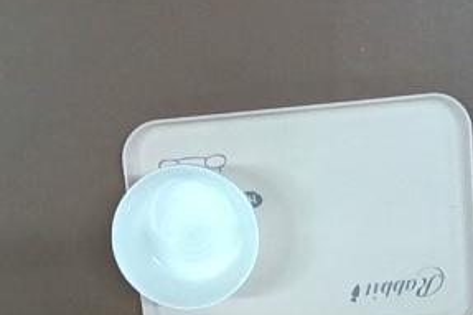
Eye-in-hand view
Does the white bowl near (187, 236) measure less than 8.2 centimeters in width?
[a] No [b] Yes
Answer: [a] No
In the photo, is the white bowl near (187, 236) further right or further left than the tray near (396, 202)?
[a] left [b] right
Answer: [a] left
